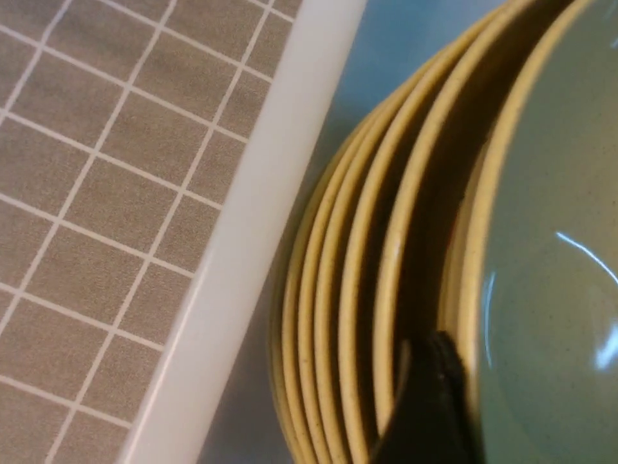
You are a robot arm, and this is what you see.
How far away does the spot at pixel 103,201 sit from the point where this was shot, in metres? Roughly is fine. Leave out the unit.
0.32
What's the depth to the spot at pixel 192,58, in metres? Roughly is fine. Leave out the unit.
0.34
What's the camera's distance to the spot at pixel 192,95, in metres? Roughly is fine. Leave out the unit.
0.34
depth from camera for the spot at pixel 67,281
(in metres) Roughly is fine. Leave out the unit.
0.31
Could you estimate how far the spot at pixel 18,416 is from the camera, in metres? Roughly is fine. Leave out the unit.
0.29
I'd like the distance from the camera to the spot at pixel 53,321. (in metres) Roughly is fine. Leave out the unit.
0.30
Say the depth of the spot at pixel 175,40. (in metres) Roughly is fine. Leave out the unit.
0.34
